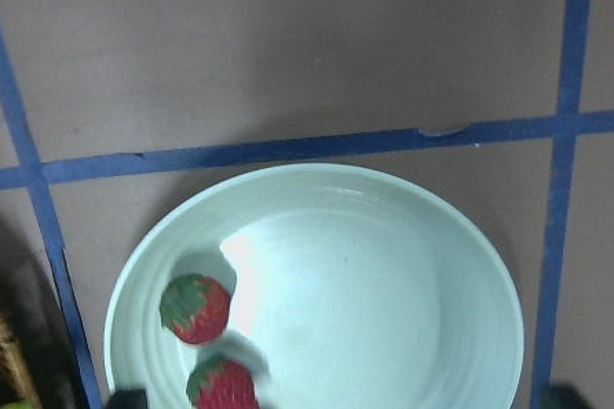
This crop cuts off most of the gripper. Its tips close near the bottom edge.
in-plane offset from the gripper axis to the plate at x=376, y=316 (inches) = right 1.0 / down 1.1
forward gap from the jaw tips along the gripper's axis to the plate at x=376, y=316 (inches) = 6.0
